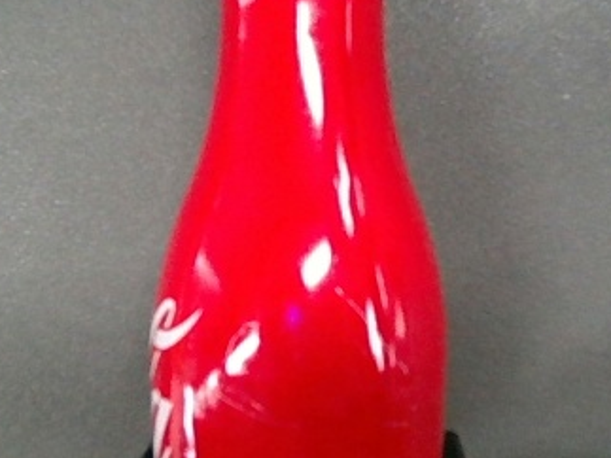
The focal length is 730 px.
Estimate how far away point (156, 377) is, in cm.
11.6
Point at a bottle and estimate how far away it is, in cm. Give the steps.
Pixel: (299, 315)
Edge pixels: (167, 255), (432, 255)
Size in pixels = 432 - 167 = 265 px
Actual size ≈ 4.2 cm
Distance from the camera = focal length × actual size / size in pixels = 730 × 4.2 / 265 = 11.6 cm
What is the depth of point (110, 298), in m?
0.154
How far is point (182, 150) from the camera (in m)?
0.151
